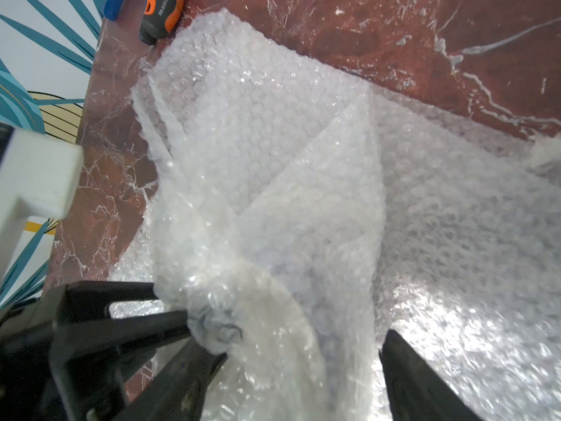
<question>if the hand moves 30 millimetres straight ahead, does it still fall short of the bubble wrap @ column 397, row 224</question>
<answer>yes</answer>
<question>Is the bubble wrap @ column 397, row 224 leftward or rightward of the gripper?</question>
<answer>Right, judging by the image.</answer>
